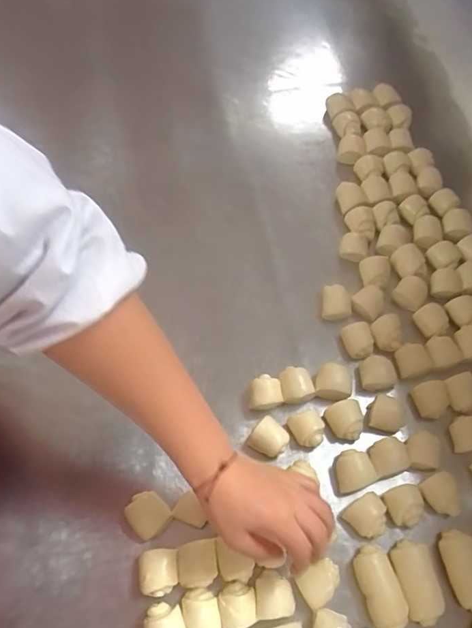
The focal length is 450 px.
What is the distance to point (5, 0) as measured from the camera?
971mm

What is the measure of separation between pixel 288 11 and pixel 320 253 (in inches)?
19.87

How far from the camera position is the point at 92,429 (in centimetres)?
52.0

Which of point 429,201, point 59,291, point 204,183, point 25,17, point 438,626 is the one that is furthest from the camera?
point 25,17

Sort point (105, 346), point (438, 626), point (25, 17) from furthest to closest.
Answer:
point (25, 17)
point (438, 626)
point (105, 346)

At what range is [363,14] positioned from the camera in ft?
2.761

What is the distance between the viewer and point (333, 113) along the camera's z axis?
70.7cm

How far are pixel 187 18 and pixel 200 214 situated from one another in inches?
15.86

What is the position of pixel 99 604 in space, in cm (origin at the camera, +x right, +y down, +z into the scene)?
(-13.4, 28.7, 42.2)

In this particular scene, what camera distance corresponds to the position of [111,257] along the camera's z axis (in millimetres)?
307

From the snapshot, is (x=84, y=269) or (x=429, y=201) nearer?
(x=84, y=269)

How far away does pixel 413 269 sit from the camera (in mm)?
566

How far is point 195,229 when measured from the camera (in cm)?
65.5

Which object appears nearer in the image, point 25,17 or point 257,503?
point 257,503

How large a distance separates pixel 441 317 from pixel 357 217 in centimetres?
18.2

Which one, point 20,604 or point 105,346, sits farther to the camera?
point 20,604

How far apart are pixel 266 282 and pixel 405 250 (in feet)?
0.605

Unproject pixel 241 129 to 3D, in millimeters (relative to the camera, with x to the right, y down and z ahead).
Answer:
(12, -270, 714)

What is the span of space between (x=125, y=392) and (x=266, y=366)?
0.735 feet

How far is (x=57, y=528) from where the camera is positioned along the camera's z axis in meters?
0.458

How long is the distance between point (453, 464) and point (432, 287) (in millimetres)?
225

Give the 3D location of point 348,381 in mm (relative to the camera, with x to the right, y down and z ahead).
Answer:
(129, 79, 500)

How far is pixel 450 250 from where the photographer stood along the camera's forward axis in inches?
22.88
